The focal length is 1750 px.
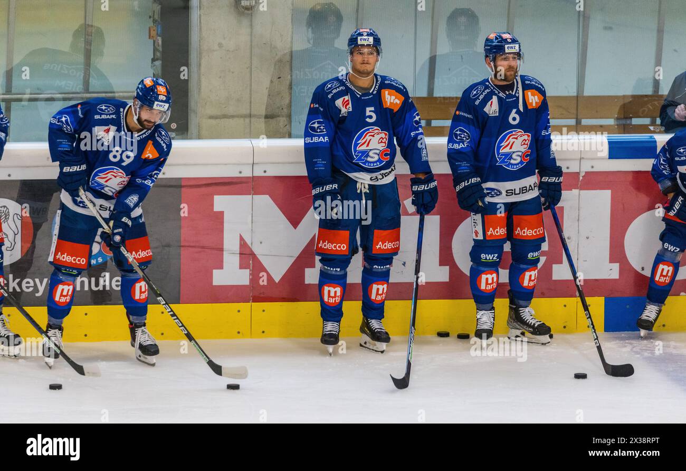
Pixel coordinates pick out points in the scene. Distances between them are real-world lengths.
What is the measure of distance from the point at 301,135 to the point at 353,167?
4239mm

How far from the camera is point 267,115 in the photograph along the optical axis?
14766 millimetres

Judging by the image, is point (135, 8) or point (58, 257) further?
point (135, 8)

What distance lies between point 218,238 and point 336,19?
20.4 ft

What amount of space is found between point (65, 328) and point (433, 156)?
2.24m

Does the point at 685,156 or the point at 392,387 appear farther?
the point at 685,156

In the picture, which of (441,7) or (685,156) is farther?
(441,7)

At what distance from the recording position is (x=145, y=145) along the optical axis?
8.42 meters

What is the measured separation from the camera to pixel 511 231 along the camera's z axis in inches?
369

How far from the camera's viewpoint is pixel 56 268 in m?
8.48

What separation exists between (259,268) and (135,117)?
1.65 metres

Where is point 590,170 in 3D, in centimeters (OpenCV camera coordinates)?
(140, -37, 990)

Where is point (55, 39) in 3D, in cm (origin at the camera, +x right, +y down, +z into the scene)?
(-254, -174, 1549)

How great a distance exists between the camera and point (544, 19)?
1548cm

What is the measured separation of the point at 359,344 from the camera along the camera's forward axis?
9.45 meters

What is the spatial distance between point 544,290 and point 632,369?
192 centimetres

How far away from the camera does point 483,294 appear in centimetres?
934

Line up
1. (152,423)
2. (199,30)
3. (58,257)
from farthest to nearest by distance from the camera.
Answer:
1. (199,30)
2. (58,257)
3. (152,423)

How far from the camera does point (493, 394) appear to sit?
7.53m

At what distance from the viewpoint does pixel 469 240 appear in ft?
32.3

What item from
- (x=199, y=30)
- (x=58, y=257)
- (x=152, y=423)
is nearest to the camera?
(x=152, y=423)

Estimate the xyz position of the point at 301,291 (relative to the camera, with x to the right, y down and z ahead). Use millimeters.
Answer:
(-234, 315, 9750)

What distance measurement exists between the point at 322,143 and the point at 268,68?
650cm
